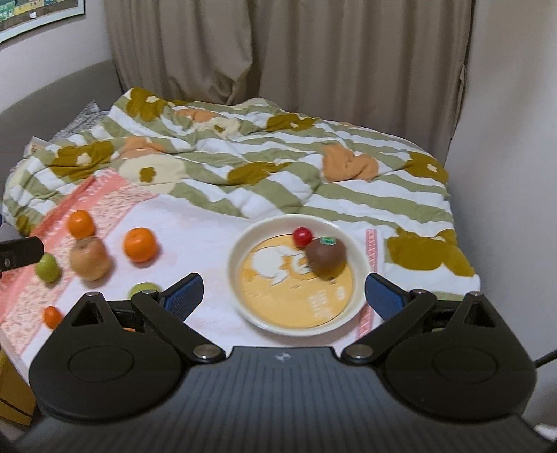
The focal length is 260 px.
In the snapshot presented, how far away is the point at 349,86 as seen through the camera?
1225 mm

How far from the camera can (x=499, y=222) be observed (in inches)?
25.03

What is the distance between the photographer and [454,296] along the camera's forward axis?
1.428 feet

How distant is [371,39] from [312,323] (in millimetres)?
1293

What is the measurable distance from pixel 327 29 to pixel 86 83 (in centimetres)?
145.5

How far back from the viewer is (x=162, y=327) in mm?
66

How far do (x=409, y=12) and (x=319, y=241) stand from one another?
125.6 centimetres

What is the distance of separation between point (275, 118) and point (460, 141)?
0.91 m

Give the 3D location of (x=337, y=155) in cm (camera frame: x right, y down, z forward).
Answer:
(20.0, -21.0, 91.2)

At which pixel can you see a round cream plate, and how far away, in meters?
(244, 244), 0.381 meters

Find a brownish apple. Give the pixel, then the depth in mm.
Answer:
(89, 258), 305 mm

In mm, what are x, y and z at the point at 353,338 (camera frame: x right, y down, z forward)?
(91, 158, 295)

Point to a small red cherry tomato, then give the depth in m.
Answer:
[302, 236], 0.392 m

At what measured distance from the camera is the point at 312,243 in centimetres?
36.5

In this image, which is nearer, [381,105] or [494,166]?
[494,166]

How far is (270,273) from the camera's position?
0.37 m

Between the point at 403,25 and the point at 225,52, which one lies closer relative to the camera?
the point at 403,25

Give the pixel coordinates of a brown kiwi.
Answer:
[326,258]

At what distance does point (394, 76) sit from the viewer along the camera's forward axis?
1.11 meters

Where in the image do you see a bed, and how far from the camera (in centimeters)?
[348,195], 82.9 centimeters

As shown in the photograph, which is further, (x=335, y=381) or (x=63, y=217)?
(x=63, y=217)

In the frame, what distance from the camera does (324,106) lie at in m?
1.37

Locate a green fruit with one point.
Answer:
(48,267)
